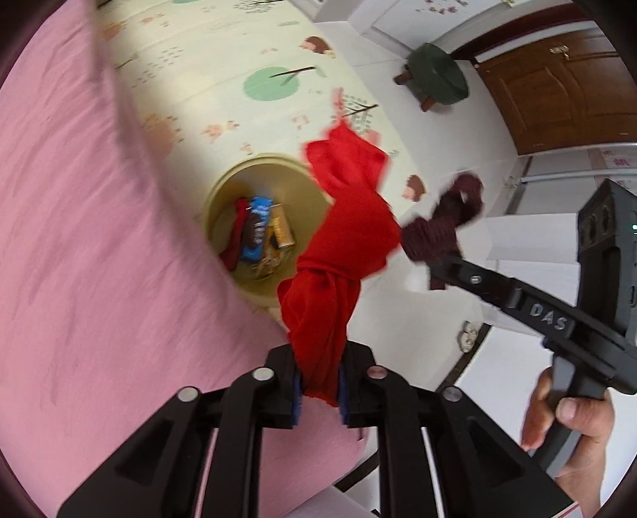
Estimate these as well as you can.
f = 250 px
which of the spot at pixel (449, 377) and the spot at pixel (445, 99) does the camera see from farther away

The spot at pixel (449, 377).

How far into the scene is the spot at pixel (328, 288), counting from the camera? Roughly is fine. Write numbers in words.

Nine centimetres.

How far are the spot at pixel (449, 377) and the spot at pixel (328, 288) from each other? Roughly is fine. Write numbers in words.

One hundred thirty-six centimetres.

So how far away from us is the spot at pixel (517, 356) in this picture? Roughly is fine. Write numbers in words.

Eighty-eight centimetres.

